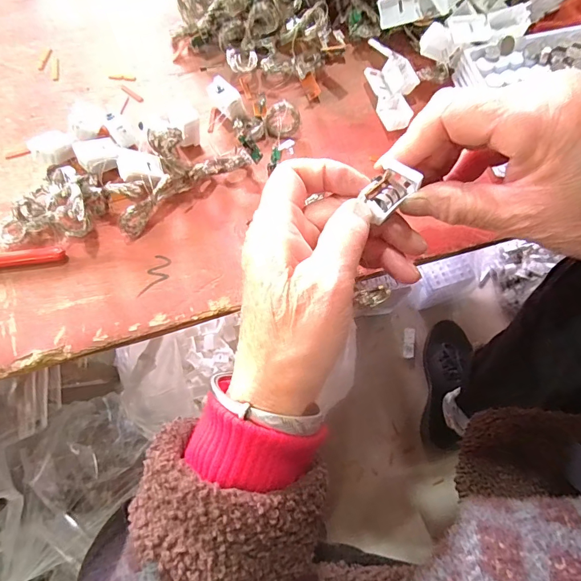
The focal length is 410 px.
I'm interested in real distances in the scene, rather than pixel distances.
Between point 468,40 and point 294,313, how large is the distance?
0.856 feet

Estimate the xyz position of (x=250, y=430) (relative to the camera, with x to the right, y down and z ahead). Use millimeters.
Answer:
(-17, 59, 172)

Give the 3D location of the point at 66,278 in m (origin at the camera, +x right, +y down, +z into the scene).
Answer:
(-0.145, -0.008, 0.263)

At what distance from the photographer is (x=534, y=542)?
0.611ft

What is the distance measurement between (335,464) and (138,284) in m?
0.569

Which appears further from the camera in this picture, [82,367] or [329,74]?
[82,367]

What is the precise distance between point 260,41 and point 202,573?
13.70 inches

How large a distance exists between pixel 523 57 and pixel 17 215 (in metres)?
0.360

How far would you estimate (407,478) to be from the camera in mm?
705

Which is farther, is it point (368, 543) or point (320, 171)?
point (368, 543)

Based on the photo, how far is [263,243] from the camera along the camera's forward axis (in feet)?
0.597

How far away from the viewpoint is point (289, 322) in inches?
6.68

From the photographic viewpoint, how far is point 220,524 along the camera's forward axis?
0.543ft

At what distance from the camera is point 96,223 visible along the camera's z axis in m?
0.276

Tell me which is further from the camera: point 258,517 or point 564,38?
point 564,38

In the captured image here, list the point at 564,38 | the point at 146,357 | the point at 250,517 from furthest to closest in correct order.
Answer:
the point at 146,357, the point at 564,38, the point at 250,517

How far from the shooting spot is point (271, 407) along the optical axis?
17.5 centimetres

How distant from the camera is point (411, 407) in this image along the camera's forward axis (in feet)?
2.466

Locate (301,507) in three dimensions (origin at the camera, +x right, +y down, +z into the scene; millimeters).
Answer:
(5, 97, 182)

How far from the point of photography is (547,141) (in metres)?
0.160

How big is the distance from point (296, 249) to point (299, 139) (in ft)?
0.491

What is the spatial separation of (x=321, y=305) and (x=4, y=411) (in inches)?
19.82

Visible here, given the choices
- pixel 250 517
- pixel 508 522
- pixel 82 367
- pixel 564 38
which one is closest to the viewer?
pixel 250 517
